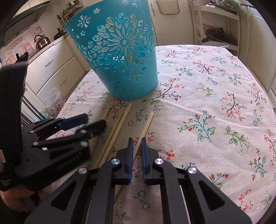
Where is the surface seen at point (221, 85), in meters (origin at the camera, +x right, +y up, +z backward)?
(0.155, 0.055, -0.146)

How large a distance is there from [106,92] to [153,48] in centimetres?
13.5

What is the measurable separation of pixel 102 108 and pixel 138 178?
138 mm

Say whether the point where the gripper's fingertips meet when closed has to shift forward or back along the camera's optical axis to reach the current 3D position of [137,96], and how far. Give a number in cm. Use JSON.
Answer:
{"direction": "forward", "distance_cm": 4.8}

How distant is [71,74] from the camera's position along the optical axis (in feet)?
3.75

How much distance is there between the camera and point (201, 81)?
0.17m

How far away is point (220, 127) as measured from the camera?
4.25 inches

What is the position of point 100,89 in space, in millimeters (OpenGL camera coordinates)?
(-90, 61, -235)

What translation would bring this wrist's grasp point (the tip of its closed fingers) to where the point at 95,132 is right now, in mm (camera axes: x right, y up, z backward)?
(-58, 14, -3)

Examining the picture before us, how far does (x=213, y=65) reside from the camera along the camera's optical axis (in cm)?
18.2

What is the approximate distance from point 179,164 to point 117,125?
103 mm

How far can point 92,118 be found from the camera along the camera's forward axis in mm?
184

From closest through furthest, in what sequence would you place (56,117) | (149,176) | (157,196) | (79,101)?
(149,176)
(157,196)
(79,101)
(56,117)

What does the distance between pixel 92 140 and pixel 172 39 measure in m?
1.05

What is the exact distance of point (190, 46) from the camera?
26.5 cm

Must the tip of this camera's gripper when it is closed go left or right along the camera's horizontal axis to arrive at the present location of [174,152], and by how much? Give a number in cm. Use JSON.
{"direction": "right", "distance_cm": 4.0}

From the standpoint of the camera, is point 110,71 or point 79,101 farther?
point 79,101

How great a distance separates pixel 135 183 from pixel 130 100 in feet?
0.43

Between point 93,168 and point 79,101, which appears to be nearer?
point 93,168

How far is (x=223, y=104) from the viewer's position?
0.12 m

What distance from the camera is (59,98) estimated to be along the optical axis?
0.78m

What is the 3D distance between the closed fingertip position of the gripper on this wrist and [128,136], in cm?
2.1

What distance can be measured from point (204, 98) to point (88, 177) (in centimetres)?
17.7

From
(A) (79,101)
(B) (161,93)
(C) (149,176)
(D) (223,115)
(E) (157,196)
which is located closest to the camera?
(C) (149,176)

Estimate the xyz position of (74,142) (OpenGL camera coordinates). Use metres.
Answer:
(-0.067, -0.028, -0.094)

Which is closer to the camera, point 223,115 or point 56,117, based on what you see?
point 223,115

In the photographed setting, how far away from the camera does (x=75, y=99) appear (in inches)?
9.53
